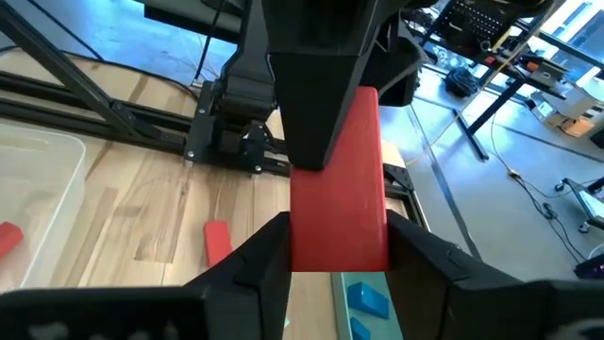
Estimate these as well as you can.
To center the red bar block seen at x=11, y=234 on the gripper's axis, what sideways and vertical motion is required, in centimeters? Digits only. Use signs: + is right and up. -31.4, -11.5
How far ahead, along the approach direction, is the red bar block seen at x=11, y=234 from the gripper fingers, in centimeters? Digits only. 17.1
